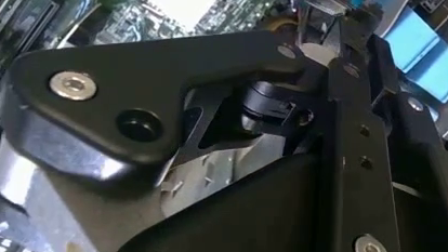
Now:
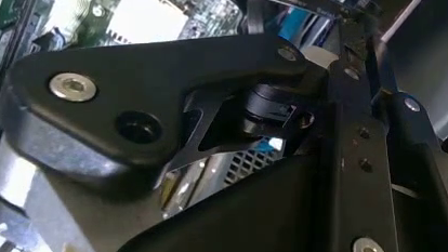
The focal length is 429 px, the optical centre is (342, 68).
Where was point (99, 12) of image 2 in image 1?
out of view
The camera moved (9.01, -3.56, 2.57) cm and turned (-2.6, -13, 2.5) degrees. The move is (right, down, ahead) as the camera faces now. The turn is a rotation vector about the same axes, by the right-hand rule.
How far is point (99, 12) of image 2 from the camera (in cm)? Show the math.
Match in image 1: out of view, so can't triangulate
Depth ~ 30.3 cm
